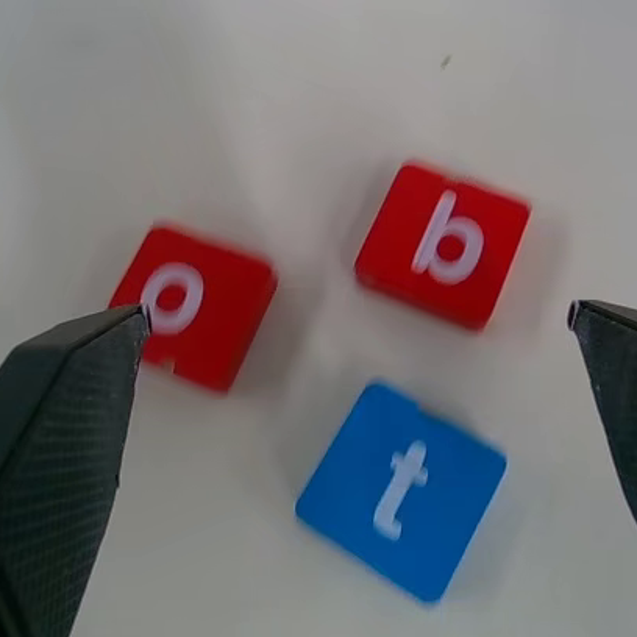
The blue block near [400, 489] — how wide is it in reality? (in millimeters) 32 mm.
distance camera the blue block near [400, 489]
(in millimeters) 123 mm.
